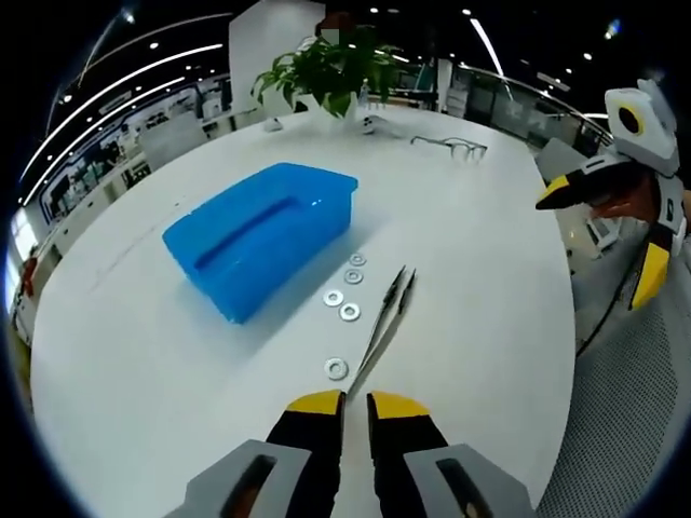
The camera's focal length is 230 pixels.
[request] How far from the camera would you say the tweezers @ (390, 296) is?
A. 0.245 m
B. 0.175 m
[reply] B.
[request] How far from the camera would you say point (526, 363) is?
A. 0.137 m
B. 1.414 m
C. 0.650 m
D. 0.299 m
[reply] A.
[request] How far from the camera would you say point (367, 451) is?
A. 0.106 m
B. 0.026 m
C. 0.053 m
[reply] A.
